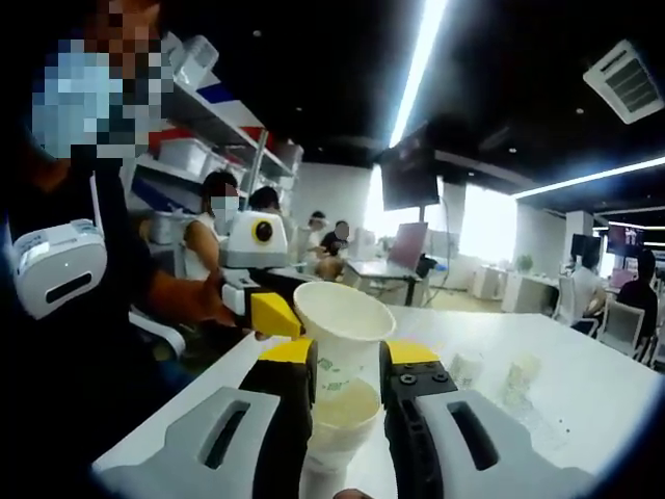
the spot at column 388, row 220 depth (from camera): 194.0 inches.
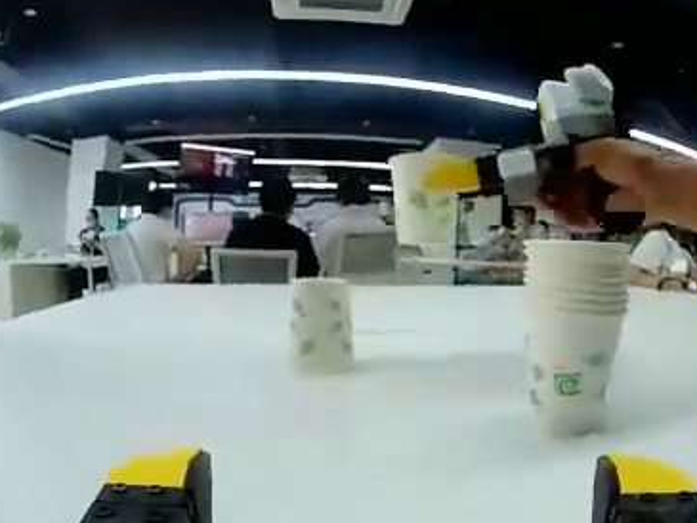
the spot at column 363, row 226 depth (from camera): 98.4 inches.
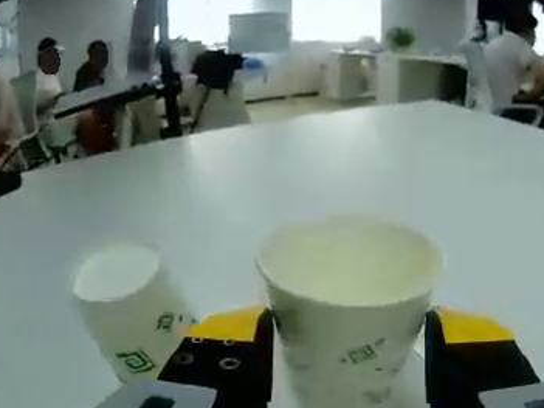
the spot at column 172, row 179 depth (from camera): 18.2 inches.
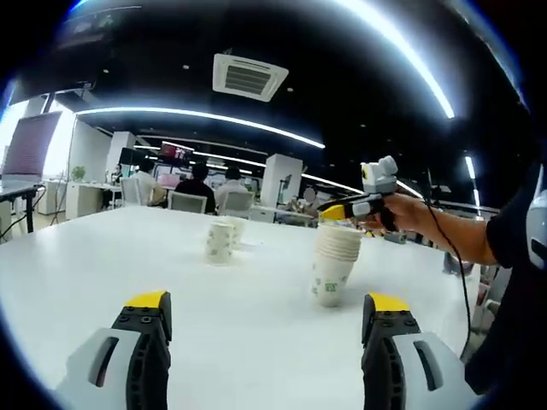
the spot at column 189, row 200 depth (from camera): 73.5 inches.
